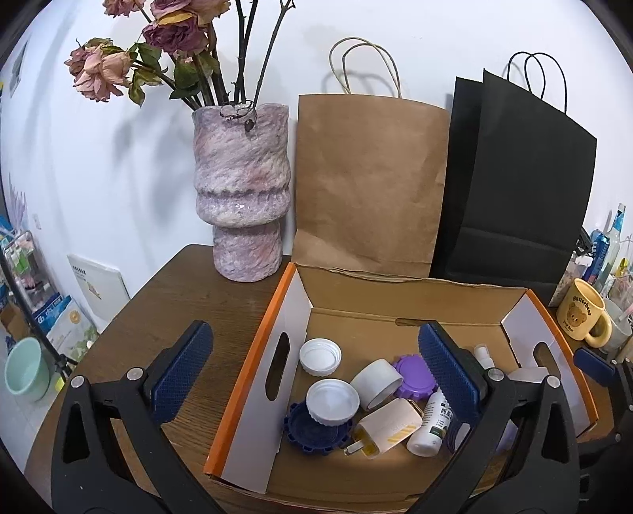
**Question:** How far back from the lens is the surface at (x=472, y=303), in inches?
**Answer:** 10.2

**Question:** Which is nearer to us in this shot, the surface at (x=146, y=131) or the surface at (x=311, y=281)?
**Answer:** surface at (x=311, y=281)

**Question:** Tell me how far into the scene the surface at (x=284, y=203) sits, measured from the camera. [inches]
**Answer:** 12.0

